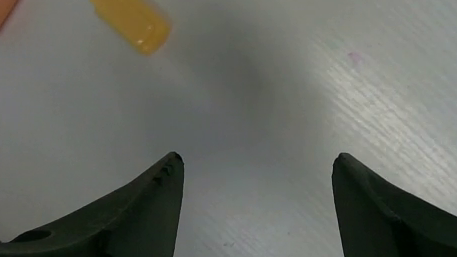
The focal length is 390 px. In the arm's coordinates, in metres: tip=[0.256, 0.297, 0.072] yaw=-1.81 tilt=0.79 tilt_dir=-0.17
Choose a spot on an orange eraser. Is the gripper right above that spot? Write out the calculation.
Orange eraser: pixel (131, 16)
Where the gripper would land: (269, 132)
Offset right in the picture: about -0.074 m
Offset up in the picture: about 0.066 m
Picture right, in the arm's axes = (cos(yaw), sin(yaw)) = (cos(-1.81), sin(-1.81)) = (-0.237, -0.972)
Picture up, in the arm's axes = (-sin(yaw), cos(yaw)) = (0.972, -0.237)
Move = offset right * picture right + offset up * picture up = -0.074 * (-0.237, -0.972) + 0.066 * (0.972, -0.237) = (0.082, 0.056) m
Target = tip + move = (0.256, 0.297) + (0.082, 0.056) = (0.338, 0.353) m
Length of the move = sqrt(0.082^2 + 0.056^2) = 0.099 m
Lined up (within 0.02 m)? 0.099 >= 0.02, so no
